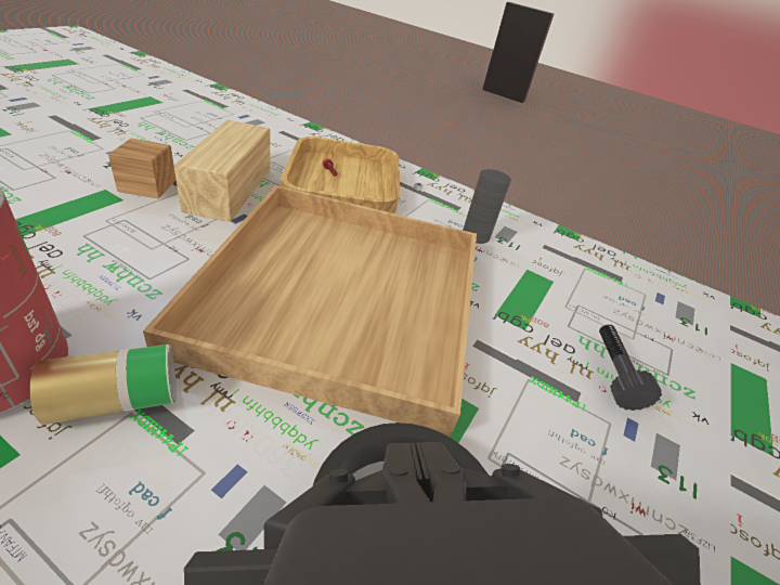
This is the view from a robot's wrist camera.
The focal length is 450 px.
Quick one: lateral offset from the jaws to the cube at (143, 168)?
left 21.8 centimeters
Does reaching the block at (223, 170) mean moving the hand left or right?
left
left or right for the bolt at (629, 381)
right
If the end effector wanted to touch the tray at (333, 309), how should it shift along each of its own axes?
left 4.6 centimeters; up 5.0 centimeters; forward 19.0 centimeters
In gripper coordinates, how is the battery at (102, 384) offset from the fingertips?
left 15.2 centimeters; up 1.3 centimeters; forward 8.6 centimeters
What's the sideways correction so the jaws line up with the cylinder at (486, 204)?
right 8.7 centimeters
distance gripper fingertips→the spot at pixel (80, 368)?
18.5 centimeters
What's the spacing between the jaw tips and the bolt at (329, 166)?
40.9 centimeters
